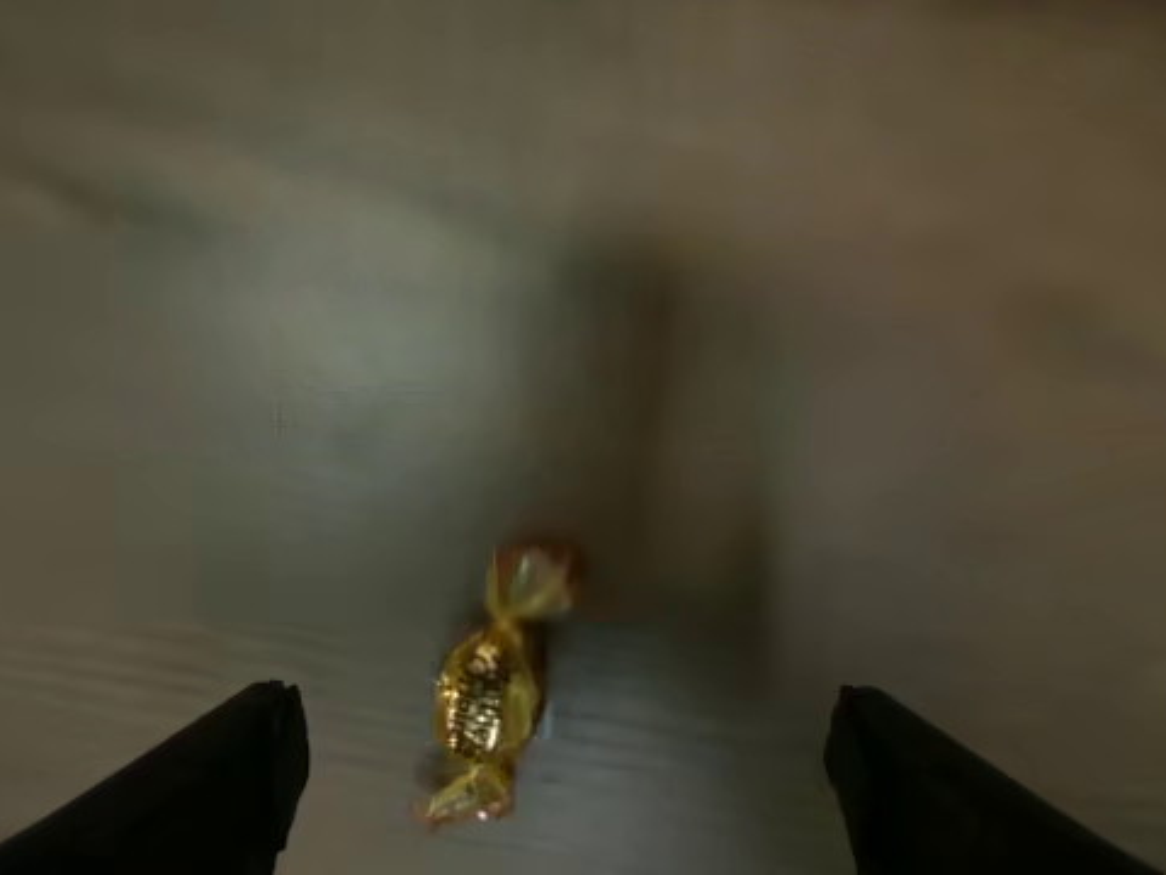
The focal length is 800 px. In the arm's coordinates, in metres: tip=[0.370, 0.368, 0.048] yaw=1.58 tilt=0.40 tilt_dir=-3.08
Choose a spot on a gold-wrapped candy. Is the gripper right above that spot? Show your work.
Gold-wrapped candy: pixel (491, 676)
Going straight down, the gripper lands at: (587, 577)
Error right in the picture ~ -0.016 m
Error up in the picture ~ -0.012 m
Picture right, in the arm's axes = (cos(yaw), sin(yaw)) = (cos(1.58), sin(1.58)) = (-0.009, 1.000)
Picture up, in the arm's axes = (-sin(yaw), cos(yaw)) = (-1.000, -0.009)
Move = error right * picture right + error up * picture up = -0.016 * (-0.009, 1.000) + (-0.012) * (-1.000, -0.009) = (0.012, -0.016) m
Goal = tip + move = (0.370, 0.368) + (0.012, -0.016) = (0.382, 0.352) m
Length of the move = sqrt(0.012**2 + (-0.016)**2) = 0.02000 m
Lined up (within 0.02 m)? 0.02000 >= 0.02, so no
